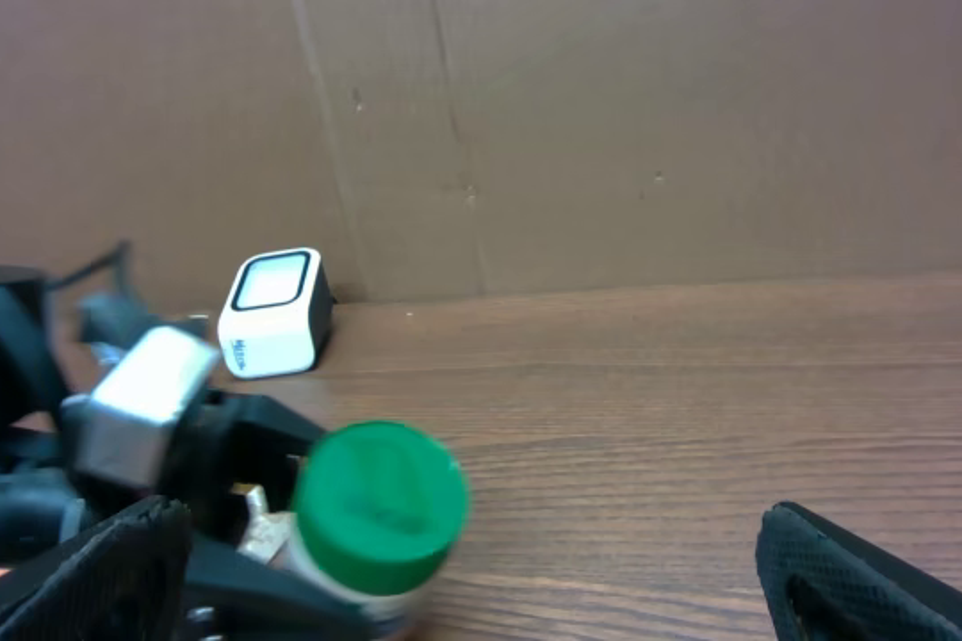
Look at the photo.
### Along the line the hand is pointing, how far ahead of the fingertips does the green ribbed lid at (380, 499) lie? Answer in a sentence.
In the pointing direction, the distance still to close between the jaws and the green ribbed lid at (380, 499) is 0.099 m.

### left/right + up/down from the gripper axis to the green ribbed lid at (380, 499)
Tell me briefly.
Go 0.040 m to the left and 0.083 m down.

